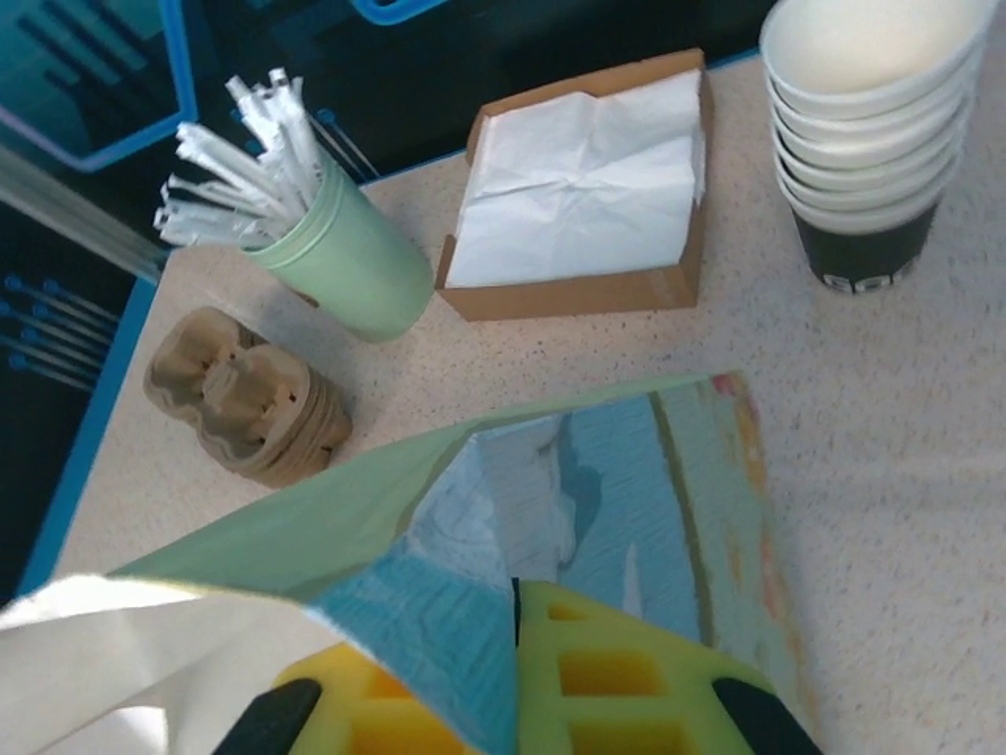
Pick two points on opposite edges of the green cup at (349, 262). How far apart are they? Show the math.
True span ≈ 9.6 cm
Edges: (316, 303), (385, 219)
Span in the image = √((385 - 316)² + (303 - 219)²) = 109 px
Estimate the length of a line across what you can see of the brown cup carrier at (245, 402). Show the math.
True span ≈ 10.4 cm
Edges: (209, 452), (283, 350)
Span in the image = √((283 - 209)² + (452 - 350)²) = 126 px
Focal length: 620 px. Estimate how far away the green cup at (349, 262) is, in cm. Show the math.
Depth = focal length · true span / span in the image = 620 · 9.6 / 109 = 54.6 cm
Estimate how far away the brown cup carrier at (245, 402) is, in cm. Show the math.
Depth = focal length · true span / span in the image = 620 · 10.4 / 126 = 51.2 cm
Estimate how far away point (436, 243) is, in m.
0.627
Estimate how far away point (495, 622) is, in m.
0.074
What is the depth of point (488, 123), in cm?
58.8
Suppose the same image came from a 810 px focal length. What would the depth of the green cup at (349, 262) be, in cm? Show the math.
Depth = focal length · true span / span in the image = 810 · 9.6 / 109 = 71.3 cm
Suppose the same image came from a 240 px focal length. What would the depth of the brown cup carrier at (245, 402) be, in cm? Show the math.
Depth = focal length · true span / span in the image = 240 · 10.4 / 126 = 19.8 cm
